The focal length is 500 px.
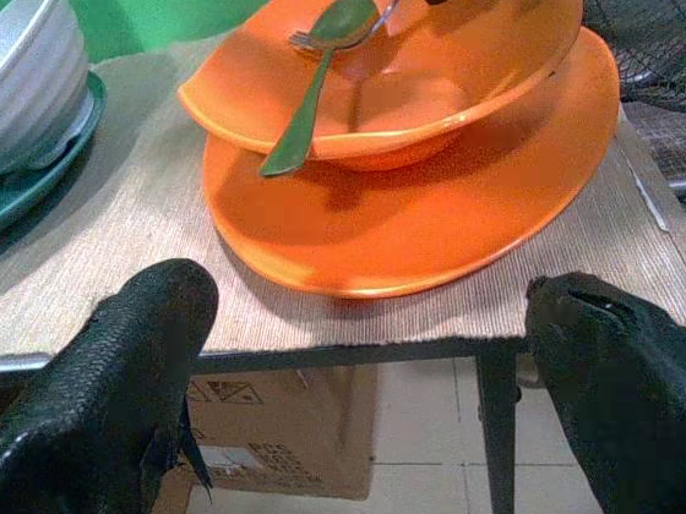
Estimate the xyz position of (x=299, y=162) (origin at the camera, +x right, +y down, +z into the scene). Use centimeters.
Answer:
(-1.4, -3.1, 16.2)

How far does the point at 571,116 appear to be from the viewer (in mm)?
221

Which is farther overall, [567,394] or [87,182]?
[87,182]

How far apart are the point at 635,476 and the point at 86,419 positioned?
71mm

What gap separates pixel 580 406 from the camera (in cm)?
8.0

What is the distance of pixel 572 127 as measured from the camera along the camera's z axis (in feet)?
0.712

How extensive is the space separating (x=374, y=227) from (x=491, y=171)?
5.7cm

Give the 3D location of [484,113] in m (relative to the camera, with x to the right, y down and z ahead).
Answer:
(0.046, -0.047, 0.160)

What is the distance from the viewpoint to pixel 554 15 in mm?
201

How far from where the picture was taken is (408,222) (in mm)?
213

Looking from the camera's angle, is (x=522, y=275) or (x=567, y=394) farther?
(x=522, y=275)

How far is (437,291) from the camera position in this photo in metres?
0.192

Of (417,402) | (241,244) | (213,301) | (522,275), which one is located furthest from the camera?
(417,402)

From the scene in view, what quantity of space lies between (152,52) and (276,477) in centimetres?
61.6

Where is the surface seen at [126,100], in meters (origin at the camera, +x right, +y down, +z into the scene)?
(-0.163, -0.118, 0.363)

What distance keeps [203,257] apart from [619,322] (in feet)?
0.628

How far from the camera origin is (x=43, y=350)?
22.0 centimetres

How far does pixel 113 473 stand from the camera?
0.061 m

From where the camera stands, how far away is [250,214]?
232 millimetres

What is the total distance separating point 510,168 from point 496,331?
78 mm

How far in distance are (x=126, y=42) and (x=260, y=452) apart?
1.695 ft

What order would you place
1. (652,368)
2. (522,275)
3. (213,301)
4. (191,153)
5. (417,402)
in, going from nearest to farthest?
(652,368), (213,301), (522,275), (191,153), (417,402)

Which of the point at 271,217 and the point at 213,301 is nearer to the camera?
the point at 213,301
